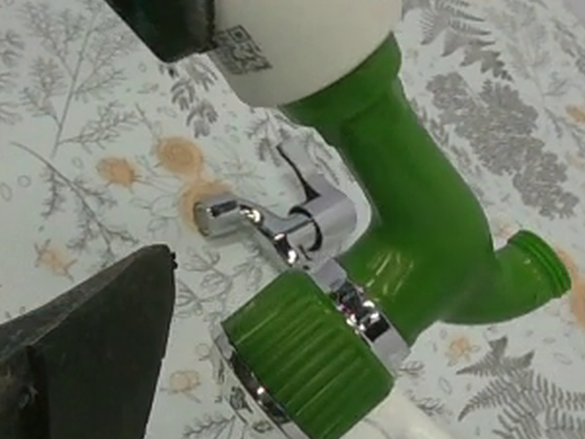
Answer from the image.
Query: Depth ordering question: point column 28, row 104 in front of point column 406, row 229 relative to the camera?
1) No 2) Yes
Result: 1)
Query: Give me the range from the camera to point column 252, row 4.
1) 12 centimeters 2) 7 centimeters
Result: 1)
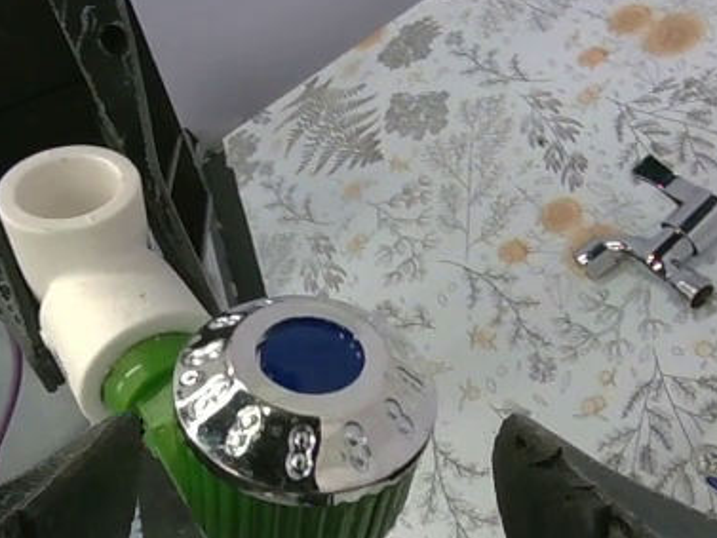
Query: Depth ordering question: point column 406, row 208 in front of point column 329, row 141 relative to the camera?
1) No 2) Yes
Result: 2)
Query: Give me the range from the camera to point column 267, row 225.
1) 66 centimeters 2) 26 centimeters 3) 41 centimeters
Result: 1)
